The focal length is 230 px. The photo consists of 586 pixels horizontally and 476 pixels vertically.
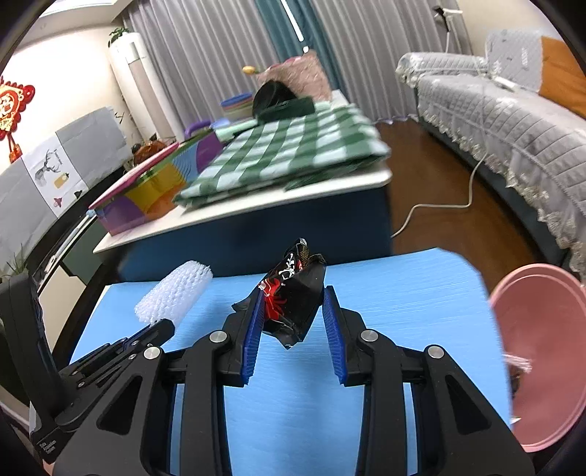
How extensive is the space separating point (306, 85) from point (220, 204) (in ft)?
1.861

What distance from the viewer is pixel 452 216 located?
64.2 cm

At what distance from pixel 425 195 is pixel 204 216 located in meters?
0.833

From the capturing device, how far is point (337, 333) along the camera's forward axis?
0.082 meters

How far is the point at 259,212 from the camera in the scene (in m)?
0.230

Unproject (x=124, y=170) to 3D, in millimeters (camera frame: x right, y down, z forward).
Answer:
(-1286, -538, 1302)

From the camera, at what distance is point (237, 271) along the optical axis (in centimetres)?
29.8

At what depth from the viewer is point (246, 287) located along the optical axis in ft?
0.918

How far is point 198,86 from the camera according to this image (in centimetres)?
163.0

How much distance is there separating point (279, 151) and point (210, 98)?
6.670 ft

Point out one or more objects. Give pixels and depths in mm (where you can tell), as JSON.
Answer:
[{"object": "crumpled black-and-red snack wrapper", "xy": [293, 297], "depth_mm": 118}, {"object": "brown wooden floor", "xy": [439, 175], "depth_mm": 836}, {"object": "round pink plastic bin", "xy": [541, 351]}, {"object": "grey quilted cover", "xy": [513, 124]}]

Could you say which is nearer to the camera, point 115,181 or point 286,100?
point 286,100

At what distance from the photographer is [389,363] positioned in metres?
0.061

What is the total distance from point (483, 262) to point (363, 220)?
1.785 ft

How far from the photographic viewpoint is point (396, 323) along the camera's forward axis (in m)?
0.183

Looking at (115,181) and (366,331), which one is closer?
(366,331)

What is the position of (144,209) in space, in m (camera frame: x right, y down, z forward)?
(-0.236, -0.050, 0.301)

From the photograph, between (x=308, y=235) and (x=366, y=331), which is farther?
(x=308, y=235)
